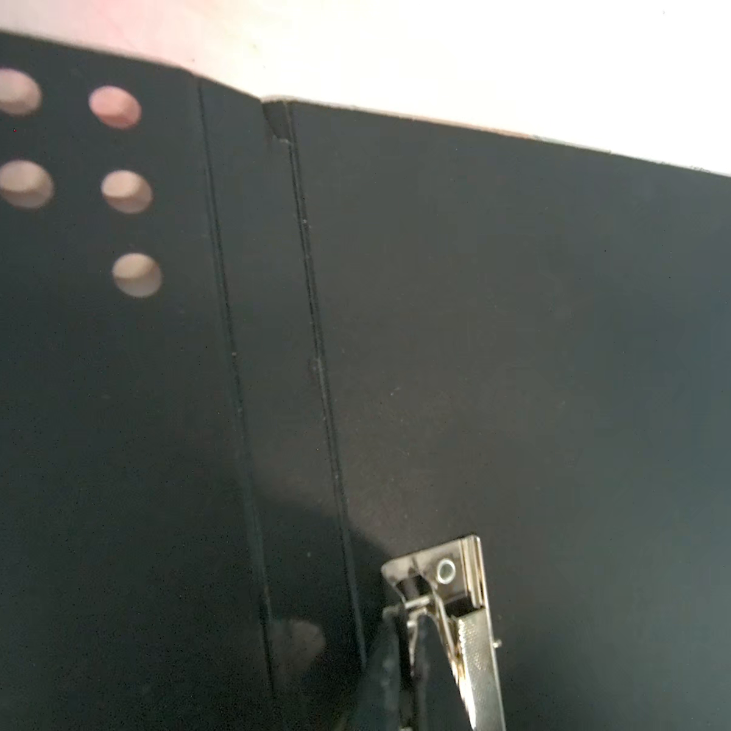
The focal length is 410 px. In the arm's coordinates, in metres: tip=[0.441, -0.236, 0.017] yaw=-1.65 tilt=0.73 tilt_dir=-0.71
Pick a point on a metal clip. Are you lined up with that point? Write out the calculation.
Metal clip: at (466, 570)
Where the gripper would land if lowered vertically: (383, 620)
Error right in the image ≈ 0.022 m
Error up in the image ≈ 0.009 m
Image right, in the arm's axes = (cos(yaw), sin(yaw)) = (cos(-1.65), sin(-1.65)) = (-0.079, -0.997)
Image up, in the arm's axes = (-sin(yaw), cos(yaw)) = (0.997, -0.079)
Move = error right * image right + error up * image up = 0.022 * (-0.079, -0.997) + 0.009 * (0.997, -0.079) = (0.007, -0.023) m
New position = tip + move = (0.441, -0.236) + (0.007, -0.023) = (0.448, -0.259) m
Length of the move = sqrt(0.007^2 + (-0.023)^2) = 0.024 m
Lined up (within 0.02 m)? 0.024 >= 0.02, so no
